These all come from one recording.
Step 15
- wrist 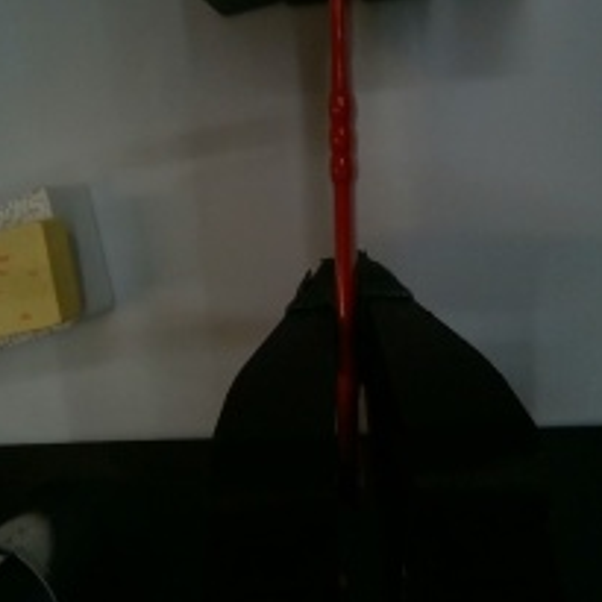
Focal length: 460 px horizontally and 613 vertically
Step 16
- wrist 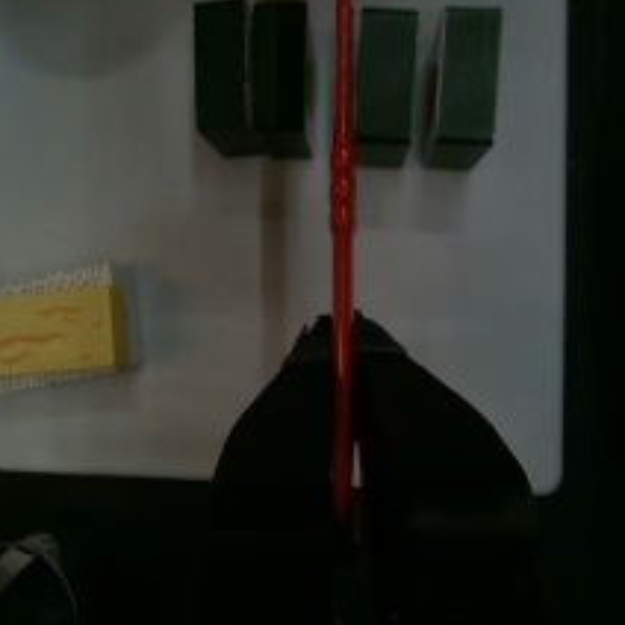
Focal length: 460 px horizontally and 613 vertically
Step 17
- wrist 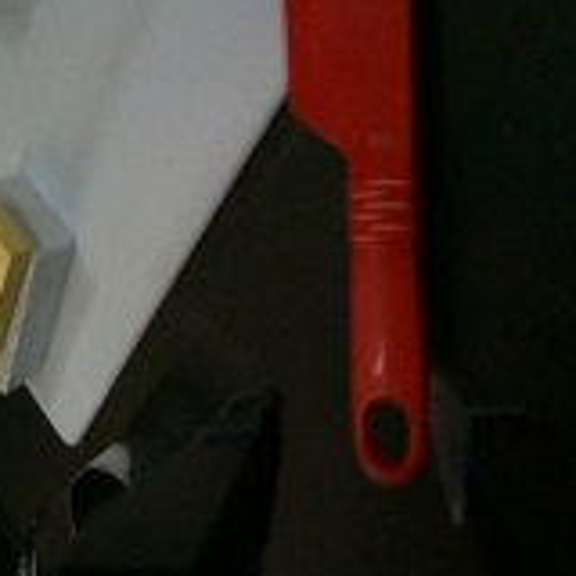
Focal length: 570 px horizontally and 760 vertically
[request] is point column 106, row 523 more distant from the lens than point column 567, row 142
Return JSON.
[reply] {"estimate": false}
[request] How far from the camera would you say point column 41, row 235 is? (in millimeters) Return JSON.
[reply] {"estimate_mm": 241}
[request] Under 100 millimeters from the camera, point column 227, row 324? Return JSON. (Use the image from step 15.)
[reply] {"estimate": false}
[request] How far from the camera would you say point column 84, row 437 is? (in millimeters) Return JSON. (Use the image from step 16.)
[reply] {"estimate_mm": 211}
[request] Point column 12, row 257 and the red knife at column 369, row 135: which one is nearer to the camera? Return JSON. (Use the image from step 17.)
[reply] {"estimate": "red knife at column 369, row 135"}
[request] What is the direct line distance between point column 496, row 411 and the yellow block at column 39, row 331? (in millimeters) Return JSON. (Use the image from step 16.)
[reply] {"estimate_mm": 184}
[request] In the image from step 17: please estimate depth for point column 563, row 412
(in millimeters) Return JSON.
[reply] {"estimate_mm": 158}
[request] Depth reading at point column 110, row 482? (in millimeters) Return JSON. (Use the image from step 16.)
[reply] {"estimate_mm": 210}
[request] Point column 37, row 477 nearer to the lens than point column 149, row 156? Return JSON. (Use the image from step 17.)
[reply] {"estimate": false}
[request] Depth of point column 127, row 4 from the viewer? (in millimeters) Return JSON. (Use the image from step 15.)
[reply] {"estimate_mm": 150}
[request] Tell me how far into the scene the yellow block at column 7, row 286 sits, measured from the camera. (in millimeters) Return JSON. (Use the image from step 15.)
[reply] {"estimate_mm": 133}
